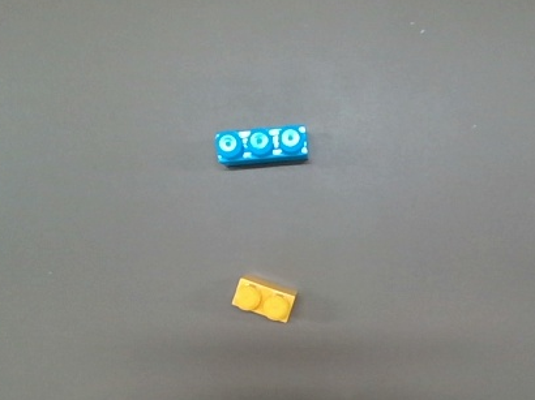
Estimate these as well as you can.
the small yellow-orange plastic two-stud block how wide
No need to be exact. Tell me briefly. Answer: Roughly 4 centimeters.
Let me know the length of the small yellow-orange plastic two-stud block. No need to be exact. Tell me briefly. Answer: 6 centimeters.
How much distance separates the camera from the small yellow-orange plastic two-stud block? No need to be exact. Tell me briefly. Answer: Somewhere near 54 centimeters.
